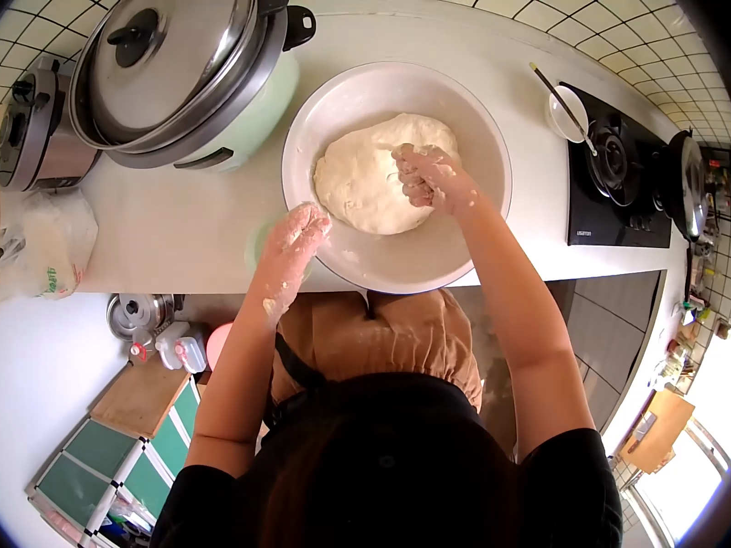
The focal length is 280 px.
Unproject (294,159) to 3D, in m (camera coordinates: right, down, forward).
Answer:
(-0.097, -0.160, 0.362)

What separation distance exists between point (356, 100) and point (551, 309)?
406 mm

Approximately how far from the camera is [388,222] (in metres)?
0.464

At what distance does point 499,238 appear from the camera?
10.95 inches

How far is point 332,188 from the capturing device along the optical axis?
16.53 inches

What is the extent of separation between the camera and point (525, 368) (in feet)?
0.888

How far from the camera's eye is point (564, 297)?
1.259 metres

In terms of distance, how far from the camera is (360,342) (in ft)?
1.263

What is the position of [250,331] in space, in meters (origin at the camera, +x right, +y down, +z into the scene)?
(-0.113, 0.057, 0.260)

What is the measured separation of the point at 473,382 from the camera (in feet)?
1.263

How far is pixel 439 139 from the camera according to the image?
0.409 metres

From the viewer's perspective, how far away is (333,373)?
35.9cm

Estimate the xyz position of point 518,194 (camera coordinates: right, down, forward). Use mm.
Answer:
(304, -155, 480)

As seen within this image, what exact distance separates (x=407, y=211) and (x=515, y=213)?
0.744 ft

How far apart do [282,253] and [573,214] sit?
0.639 meters
